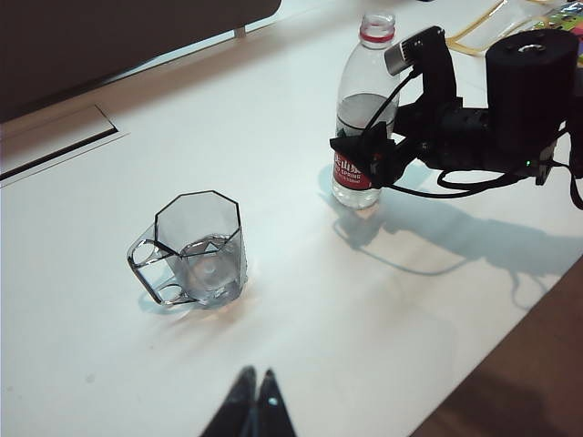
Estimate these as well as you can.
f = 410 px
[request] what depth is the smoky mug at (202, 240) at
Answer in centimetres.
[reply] roughly 45 centimetres
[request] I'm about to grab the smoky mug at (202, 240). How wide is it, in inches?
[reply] roughly 4 inches
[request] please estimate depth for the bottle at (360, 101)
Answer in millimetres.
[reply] roughly 411 millimetres
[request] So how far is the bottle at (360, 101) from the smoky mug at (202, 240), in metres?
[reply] roughly 0.22 metres
